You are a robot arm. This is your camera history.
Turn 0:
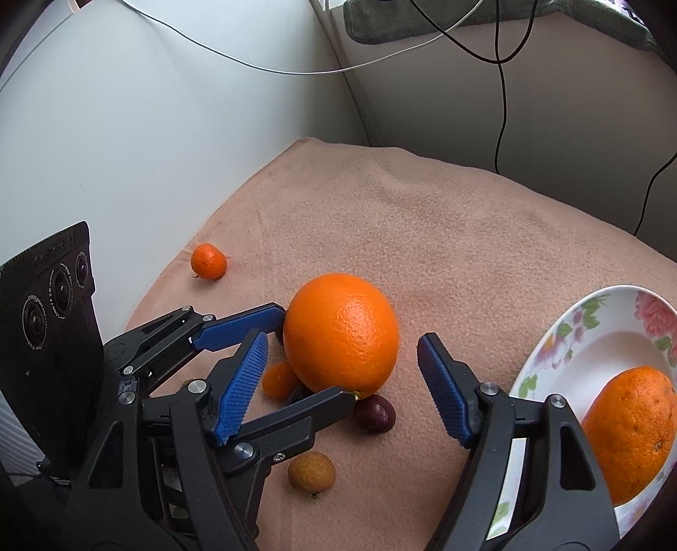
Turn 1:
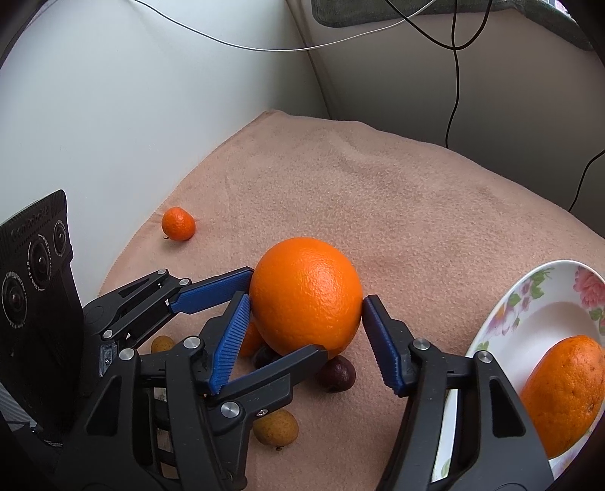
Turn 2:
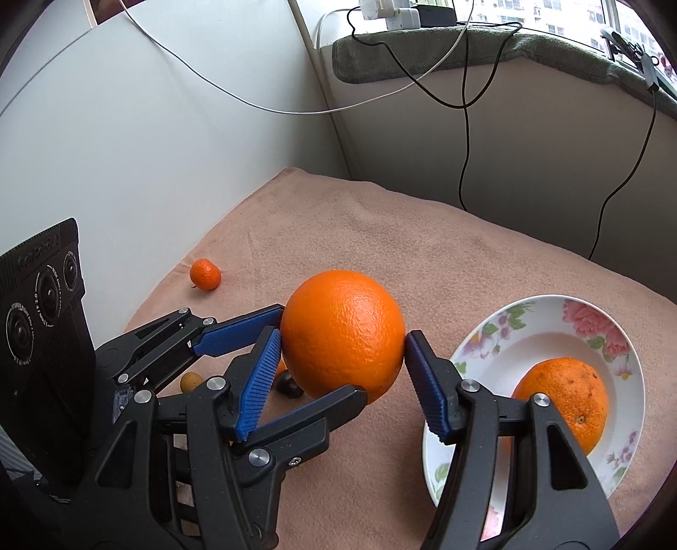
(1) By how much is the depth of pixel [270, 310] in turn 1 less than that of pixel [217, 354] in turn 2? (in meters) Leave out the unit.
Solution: 0.024
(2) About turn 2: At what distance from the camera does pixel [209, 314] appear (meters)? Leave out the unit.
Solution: 0.269
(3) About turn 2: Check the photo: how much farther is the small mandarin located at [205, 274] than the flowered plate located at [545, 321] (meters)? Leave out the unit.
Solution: 0.135
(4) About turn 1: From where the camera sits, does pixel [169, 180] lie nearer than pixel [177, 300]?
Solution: Nope
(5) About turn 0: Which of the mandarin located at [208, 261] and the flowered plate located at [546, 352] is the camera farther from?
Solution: mandarin
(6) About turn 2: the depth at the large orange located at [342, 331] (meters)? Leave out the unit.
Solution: 0.103
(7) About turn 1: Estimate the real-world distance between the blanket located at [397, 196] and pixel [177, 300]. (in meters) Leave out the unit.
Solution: 0.179
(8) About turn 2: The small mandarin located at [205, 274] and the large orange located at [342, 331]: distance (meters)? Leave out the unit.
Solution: 0.236
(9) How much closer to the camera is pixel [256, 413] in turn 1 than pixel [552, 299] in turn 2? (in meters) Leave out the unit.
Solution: 0.076
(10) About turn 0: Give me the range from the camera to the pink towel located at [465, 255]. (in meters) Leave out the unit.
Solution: 0.170
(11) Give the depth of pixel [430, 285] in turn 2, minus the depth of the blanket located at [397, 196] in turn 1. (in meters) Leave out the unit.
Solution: 0.038
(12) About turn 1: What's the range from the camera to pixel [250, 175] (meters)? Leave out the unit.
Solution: 0.260
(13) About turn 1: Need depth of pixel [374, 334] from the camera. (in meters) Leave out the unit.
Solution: 0.094
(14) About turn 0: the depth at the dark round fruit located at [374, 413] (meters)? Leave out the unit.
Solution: 0.122
